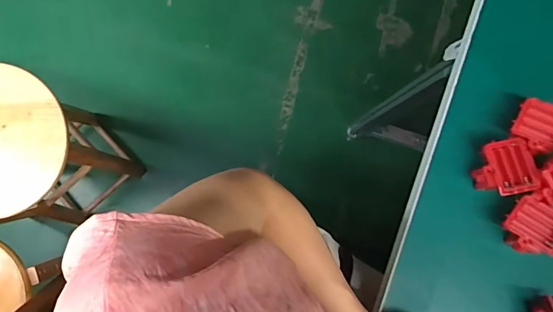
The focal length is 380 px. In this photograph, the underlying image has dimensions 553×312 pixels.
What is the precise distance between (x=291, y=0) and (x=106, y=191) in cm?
84.5

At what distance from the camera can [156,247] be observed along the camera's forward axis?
0.664ft

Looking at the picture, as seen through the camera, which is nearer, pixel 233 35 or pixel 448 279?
pixel 448 279

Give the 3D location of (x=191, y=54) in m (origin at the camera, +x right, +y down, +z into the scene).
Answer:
(-0.282, -0.327, 1.253)

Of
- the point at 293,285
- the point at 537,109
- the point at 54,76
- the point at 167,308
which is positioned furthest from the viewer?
the point at 54,76

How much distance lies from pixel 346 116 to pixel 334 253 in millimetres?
770

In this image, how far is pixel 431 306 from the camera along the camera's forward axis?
1.729 feet

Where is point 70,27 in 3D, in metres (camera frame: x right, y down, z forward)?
(-0.702, -0.435, 1.252)

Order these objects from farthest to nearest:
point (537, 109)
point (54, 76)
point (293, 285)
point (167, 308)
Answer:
point (54, 76), point (537, 109), point (293, 285), point (167, 308)

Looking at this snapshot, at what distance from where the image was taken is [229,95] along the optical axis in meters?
1.24

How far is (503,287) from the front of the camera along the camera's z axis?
1.814 feet

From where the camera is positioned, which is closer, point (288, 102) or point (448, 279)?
point (448, 279)

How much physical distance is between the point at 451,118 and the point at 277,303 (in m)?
0.39

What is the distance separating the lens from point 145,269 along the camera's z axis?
0.18m

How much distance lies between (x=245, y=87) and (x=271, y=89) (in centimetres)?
8.1

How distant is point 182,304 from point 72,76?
1.28 meters

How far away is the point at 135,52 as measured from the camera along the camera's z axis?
126.5 cm

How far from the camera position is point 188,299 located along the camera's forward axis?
0.19 metres

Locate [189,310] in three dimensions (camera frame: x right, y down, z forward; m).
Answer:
(-0.045, 0.080, 0.189)

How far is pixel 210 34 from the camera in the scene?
1.24m

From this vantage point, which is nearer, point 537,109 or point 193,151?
point 537,109

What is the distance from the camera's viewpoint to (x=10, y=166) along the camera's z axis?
2.131 feet

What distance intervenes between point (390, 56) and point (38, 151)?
1081mm
